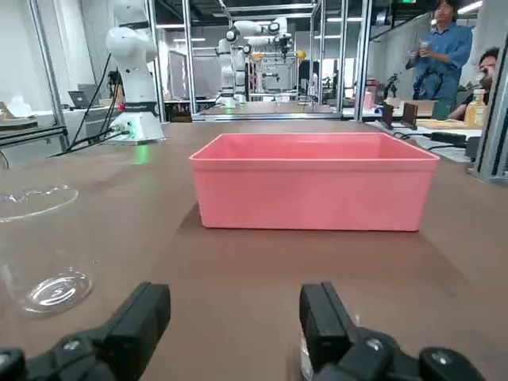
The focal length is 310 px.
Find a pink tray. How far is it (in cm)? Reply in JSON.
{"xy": [330, 182], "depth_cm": 39.1}
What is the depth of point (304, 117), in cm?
230.3
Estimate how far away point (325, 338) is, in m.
0.102
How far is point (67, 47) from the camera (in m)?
4.778
